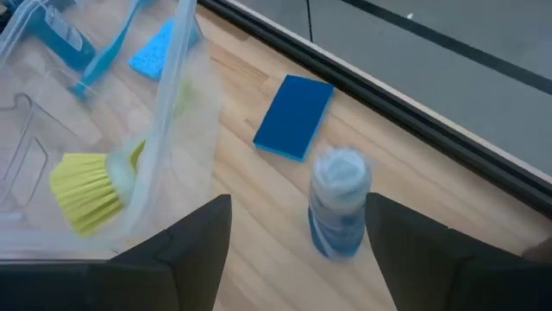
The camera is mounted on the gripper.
**Is the closest approach of the TCP's axis to the blue sponge at (285,135) within 2.1 centimeters? True or false?**
False.

**50 centimeters forward along the gripper axis — would that still leave it short of the blue sponge at (285,135)? True or false?**
False.

